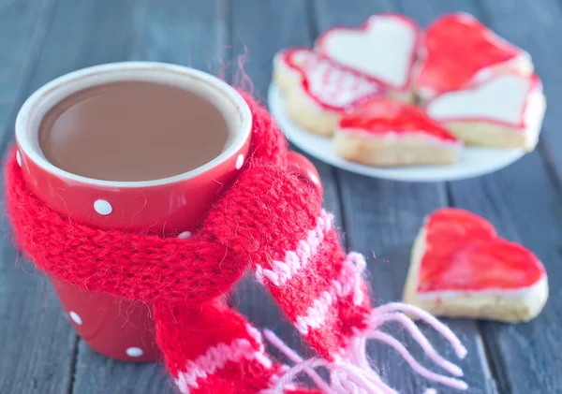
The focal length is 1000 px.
(1) Tell me how far it is between the white iced heart cookie at <494, 111> and the red polka dot mug at <134, 197>. In centimetres, please. Roughly is fine. Tell me briefly.
Solution: It's about 27cm.
(2) Is point <306, 9> nearer to the point the photo was taken from than the white ceramic plate at <399, 173>?
Solution: no
(3) How distant is the hot cocoa in mug at <131, 168> from the cookie with red frosting at <473, 271>? In centimetres, please. Roughly is fine. Tell me briefly.
Solution: It comes to 18cm.
(4) So how far is point <306, 9> from the white ceramic plate at <399, 173>? In centimetres, please. Roughly is fine. Tell me briefly.
Solution: Best guess: 22cm.
(5) Need the farther of the red polka dot mug at <134, 197> and the cookie with red frosting at <473, 271> from the camera. Tell me briefly.
Solution: The cookie with red frosting sits farther back.
(6) Need the farther of the hot cocoa in mug at <131, 168> and the white iced heart cookie at <494, 111> from the camera. Tell me briefly.
Solution: The white iced heart cookie is the farther one.
(7) Point <148, 33> is how far from point <501, 269>? In centimetres, please. Roughly is fine. Tell me briefly.
Solution: That's roughly 33cm.
